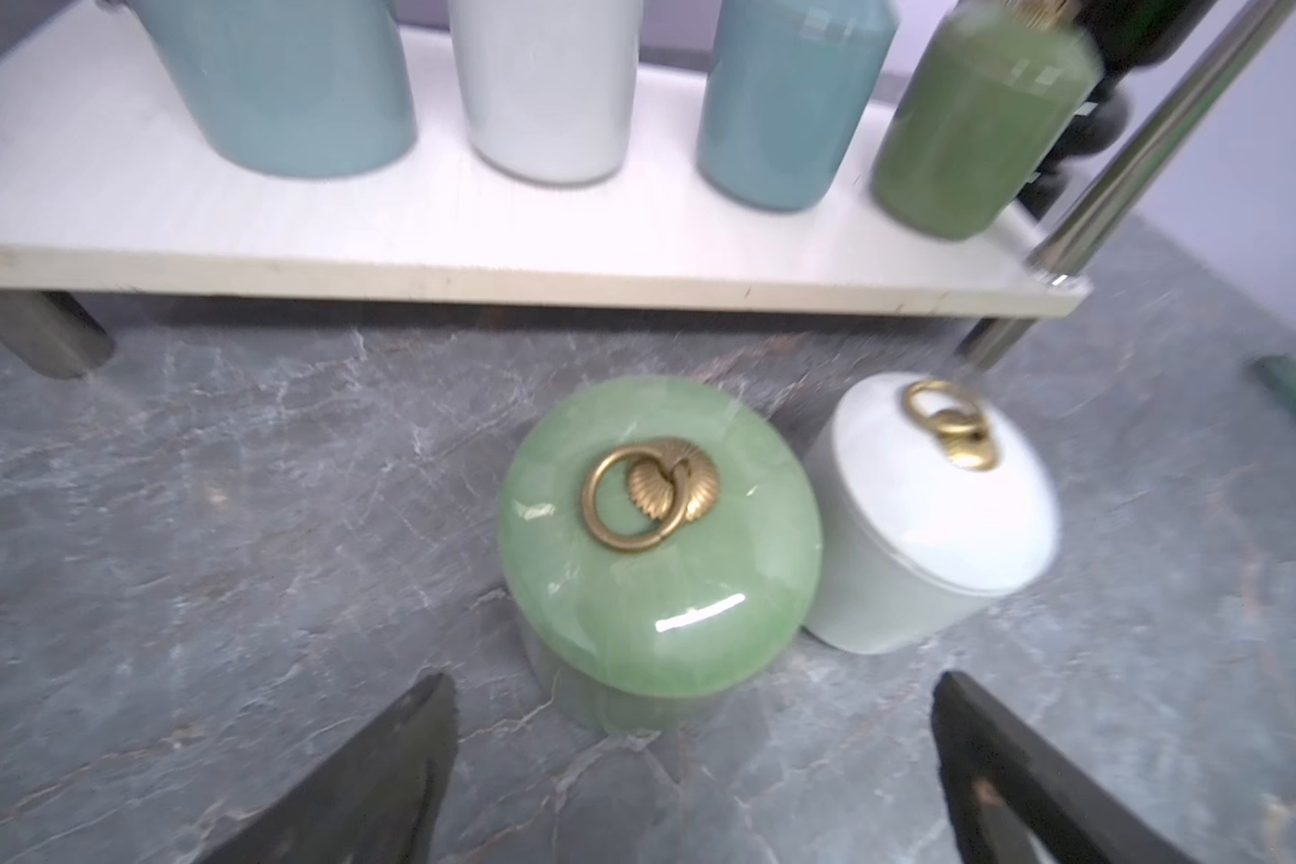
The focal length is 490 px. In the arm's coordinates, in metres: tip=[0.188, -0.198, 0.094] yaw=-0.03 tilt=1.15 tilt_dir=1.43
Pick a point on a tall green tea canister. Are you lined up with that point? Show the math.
Tall green tea canister: pixel (659, 520)
Spot straight below the gripper: (680, 703)
Gap right in the image ~ -0.008 m
Gap up in the image ~ 0.031 m
Image right, in the arm's axes = (cos(yaw), sin(yaw)) = (cos(-0.03), sin(-0.03)) = (1.000, -0.030)
Image up, in the arm's axes = (-sin(yaw), cos(yaw)) = (0.030, 1.000)
Move = gap right * image right + gap up * image up = -0.008 * (1.000, -0.030) + 0.031 * (0.030, 1.000) = (-0.007, 0.031) m
Goal = tip + move = (0.188, -0.198) + (-0.007, 0.031) = (0.181, -0.167) m
Length of the move = sqrt((-0.007)**2 + 0.031**2) = 0.032 m
Lined up (within 0.02 m)? 0.032 >= 0.02, so no
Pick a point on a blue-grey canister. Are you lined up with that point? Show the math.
Blue-grey canister: pixel (799, 52)
Spot straight below the gripper: (680, 703)
Gap right in the image ~ 0.036 m
Gap up in the image ~ 0.206 m
Image right, in the arm's axes = (cos(yaw), sin(yaw)) = (cos(-0.03), sin(-0.03)) = (1.000, -0.030)
Image up, in the arm's axes = (-sin(yaw), cos(yaw)) = (0.030, 1.000)
Move = gap right * image right + gap up * image up = 0.036 * (1.000, -0.030) + 0.206 * (0.030, 1.000) = (0.042, 0.205) m
Goal = tip + move = (0.188, -0.198) + (0.042, 0.205) = (0.230, 0.007) m
Length of the move = sqrt(0.042**2 + 0.205**2) = 0.209 m
Lined up (within 0.02 m)? 0.209 >= 0.02, so no
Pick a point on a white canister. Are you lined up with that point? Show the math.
White canister: pixel (929, 475)
Spot straight below the gripper: (680, 703)
Gap right in the image ~ 0.071 m
Gap up in the image ~ 0.056 m
Image right, in the arm's axes = (cos(yaw), sin(yaw)) = (cos(-0.03), sin(-0.03)) = (1.000, -0.030)
Image up, in the arm's axes = (-sin(yaw), cos(yaw)) = (0.030, 1.000)
Move = gap right * image right + gap up * image up = 0.071 * (1.000, -0.030) + 0.056 * (0.030, 1.000) = (0.073, 0.054) m
Goal = tip + move = (0.188, -0.198) + (0.073, 0.054) = (0.261, -0.144) m
Length of the move = sqrt(0.073**2 + 0.054**2) = 0.091 m
Lined up (within 0.02 m)? 0.091 >= 0.02, so no
